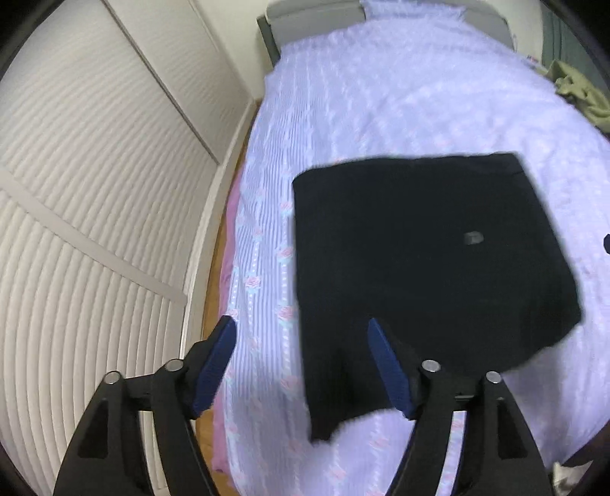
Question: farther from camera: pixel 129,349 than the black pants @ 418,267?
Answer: yes

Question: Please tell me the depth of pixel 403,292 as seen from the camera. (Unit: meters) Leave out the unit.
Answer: 0.219

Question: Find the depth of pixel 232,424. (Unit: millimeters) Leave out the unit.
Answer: 259

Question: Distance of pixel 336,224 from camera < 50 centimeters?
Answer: yes

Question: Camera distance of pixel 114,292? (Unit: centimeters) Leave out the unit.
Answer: 58.2

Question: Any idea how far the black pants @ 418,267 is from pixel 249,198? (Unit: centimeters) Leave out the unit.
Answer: 32.7

